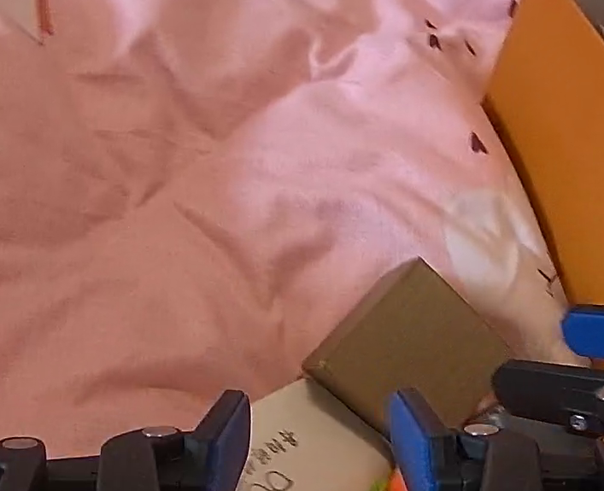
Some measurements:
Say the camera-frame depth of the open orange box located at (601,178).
27.9cm
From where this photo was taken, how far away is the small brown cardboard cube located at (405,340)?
23.9cm
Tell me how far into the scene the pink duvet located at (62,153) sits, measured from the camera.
27.3cm
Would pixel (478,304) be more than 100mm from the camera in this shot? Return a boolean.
True
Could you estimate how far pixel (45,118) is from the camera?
27.3cm
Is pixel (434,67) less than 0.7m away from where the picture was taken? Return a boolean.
True
